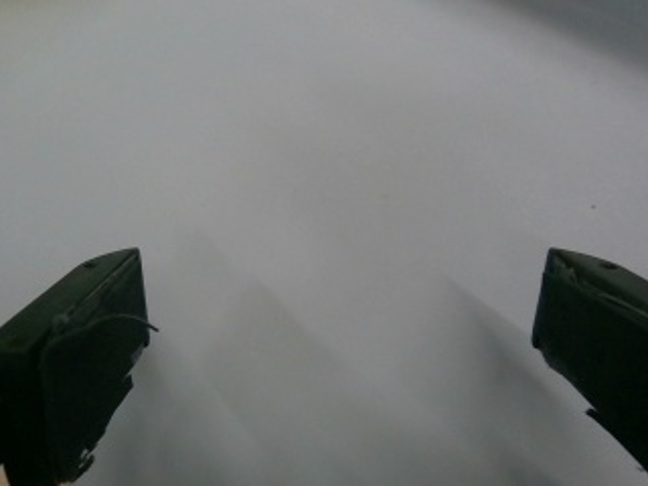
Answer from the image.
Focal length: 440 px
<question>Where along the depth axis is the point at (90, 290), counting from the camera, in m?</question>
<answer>0.071 m</answer>
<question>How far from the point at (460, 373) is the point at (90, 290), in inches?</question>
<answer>3.4 in</answer>
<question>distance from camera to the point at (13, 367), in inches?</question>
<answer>2.2 in</answer>
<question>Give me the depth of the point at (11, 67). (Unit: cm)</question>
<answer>16.4 cm</answer>
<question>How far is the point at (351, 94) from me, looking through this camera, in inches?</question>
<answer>6.0 in</answer>
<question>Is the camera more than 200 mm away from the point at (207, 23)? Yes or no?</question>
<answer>No</answer>
